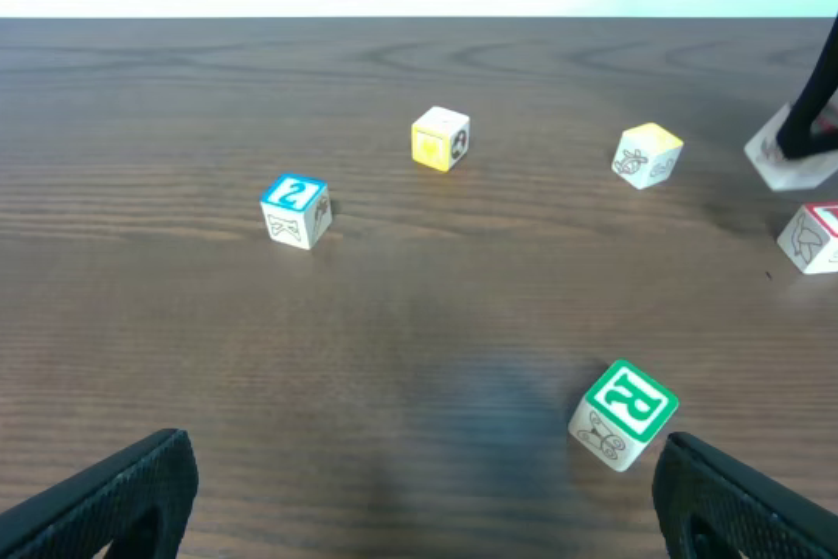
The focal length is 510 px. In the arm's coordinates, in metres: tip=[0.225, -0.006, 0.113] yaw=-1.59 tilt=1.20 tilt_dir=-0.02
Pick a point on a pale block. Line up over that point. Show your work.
Pale block: at (295, 201)
Where the gripper would land: below the image
Error right in the image ≈ -0.071 m
Error up in the image ≈ 0.188 m
Image right, in the arm's axes = (cos(yaw), sin(yaw)) = (cos(-1.59), sin(-1.59)) = (-0.019, -1.000)
Image up, in the arm's axes = (-sin(yaw), cos(yaw)) = (1.000, -0.019)
Move = error right × image right + error up × image up = -0.071 × (-0.019, -1.000) + 0.188 × (1.000, -0.019) = (0.189, 0.067) m
Goal = tip + move = (0.225, -0.006) + (0.189, 0.067) = (0.414, 0.061) m
Length of the move = √(0.189² + 0.067²) = 0.201 m
Already lined up (within 0.02 m)? 0.201 ≥ 0.02, so no
